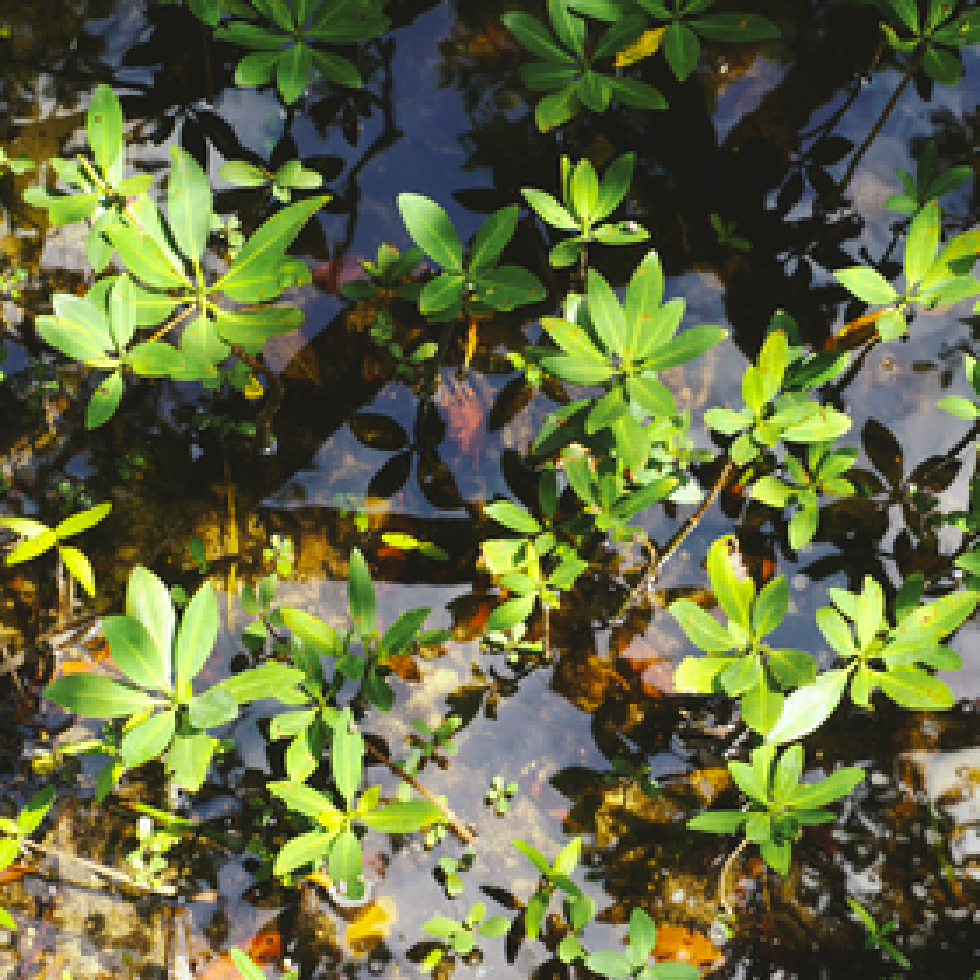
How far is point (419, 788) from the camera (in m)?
2.443
